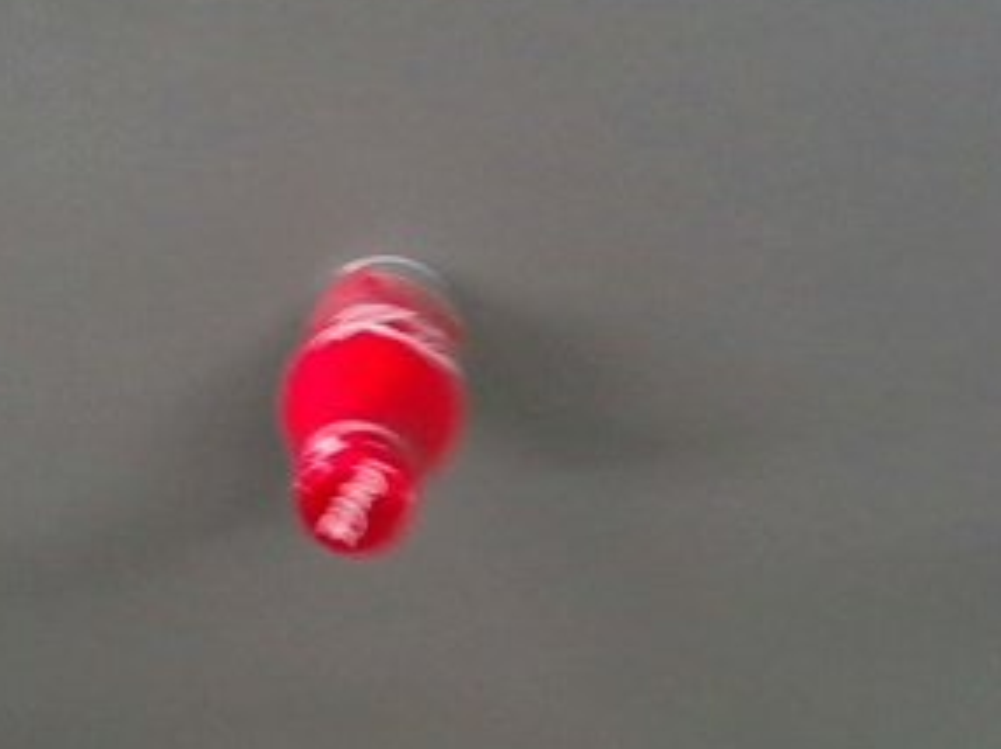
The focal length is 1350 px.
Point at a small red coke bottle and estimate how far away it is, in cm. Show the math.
Position in the image: (376, 390)
Edge pixels: (281, 406), (463, 406)
Apparent size = 463 - 281 = 182 px
Actual size ≈ 5.3 cm
Distance = focal length × actual size / apparent size = 1350 × 5.3 / 182 = 39.3 cm
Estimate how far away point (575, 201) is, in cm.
49.2
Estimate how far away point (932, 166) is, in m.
0.490
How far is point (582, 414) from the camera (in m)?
0.518
